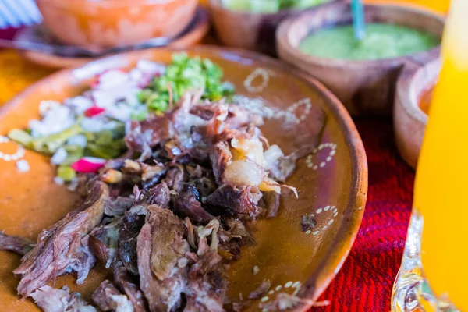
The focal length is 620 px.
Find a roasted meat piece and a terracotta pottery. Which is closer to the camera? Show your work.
Roasted meat piece: at (64, 245), depth ≈ 31.9 cm
Terracotta pottery: at (63, 61), depth ≈ 47.6 cm
Comparison: 31.9 < 47.6
Closer to the camera: roasted meat piece
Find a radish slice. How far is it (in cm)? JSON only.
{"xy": [88, 164], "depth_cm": 38.5}
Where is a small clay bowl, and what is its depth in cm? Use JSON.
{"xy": [413, 108], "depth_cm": 35.8}
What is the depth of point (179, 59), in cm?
45.3
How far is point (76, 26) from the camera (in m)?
0.47
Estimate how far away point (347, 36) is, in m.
0.49
